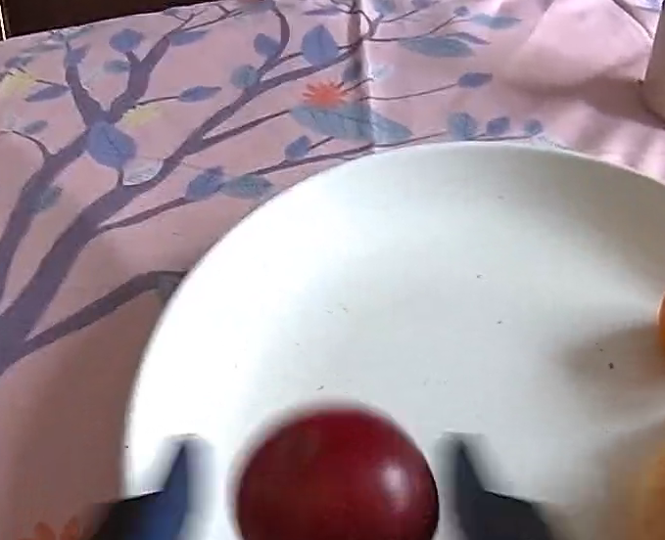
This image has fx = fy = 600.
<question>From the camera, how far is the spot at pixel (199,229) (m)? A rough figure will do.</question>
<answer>About 0.27 meters.</answer>
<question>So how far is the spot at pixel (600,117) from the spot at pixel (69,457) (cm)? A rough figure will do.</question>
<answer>About 34 centimeters.</answer>
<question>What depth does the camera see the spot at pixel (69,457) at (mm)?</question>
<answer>About 184 millimeters.</answer>
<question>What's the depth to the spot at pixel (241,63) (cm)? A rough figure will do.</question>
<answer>About 38 centimeters.</answer>
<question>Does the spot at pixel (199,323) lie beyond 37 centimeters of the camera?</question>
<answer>No.</answer>
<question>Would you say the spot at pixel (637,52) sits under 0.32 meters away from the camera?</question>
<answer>No.</answer>
